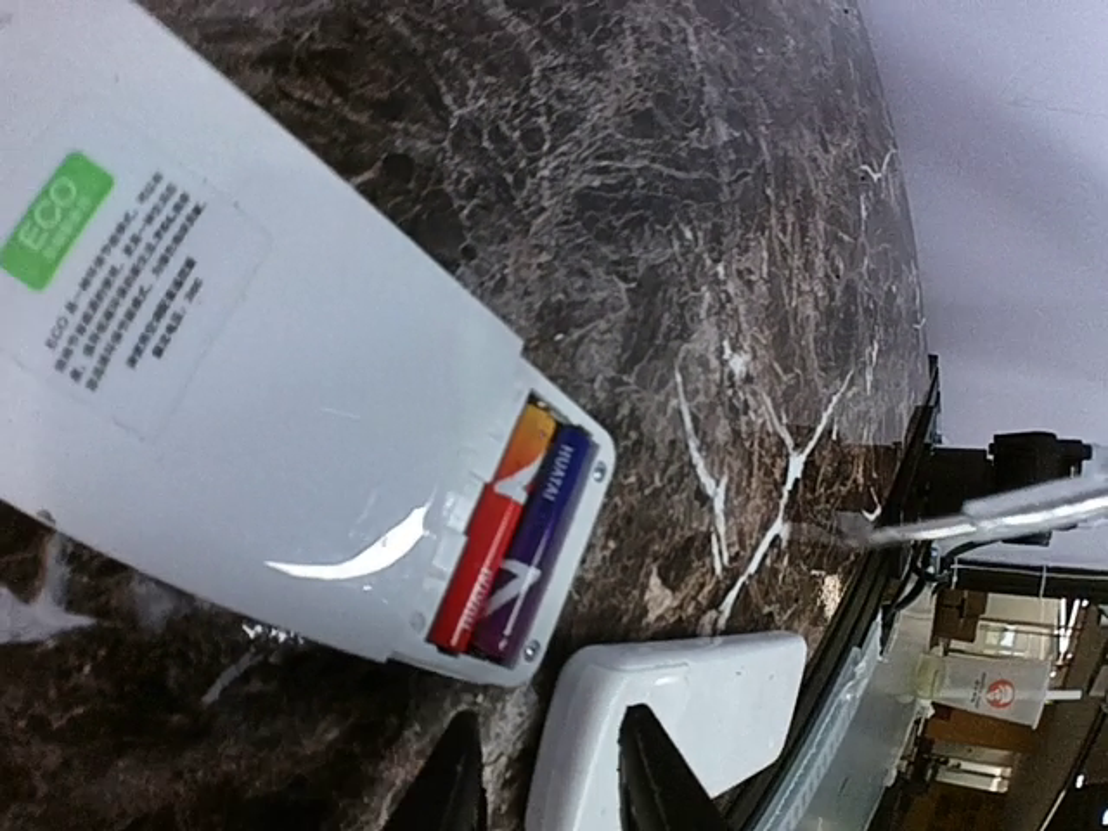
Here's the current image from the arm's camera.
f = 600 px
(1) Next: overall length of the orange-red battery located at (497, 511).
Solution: Around 4.2 cm.
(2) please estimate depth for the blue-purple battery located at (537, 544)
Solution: Around 10.0 cm.
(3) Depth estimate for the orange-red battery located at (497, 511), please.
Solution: Around 9.3 cm.
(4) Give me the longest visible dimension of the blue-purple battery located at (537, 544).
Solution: Around 4.3 cm.
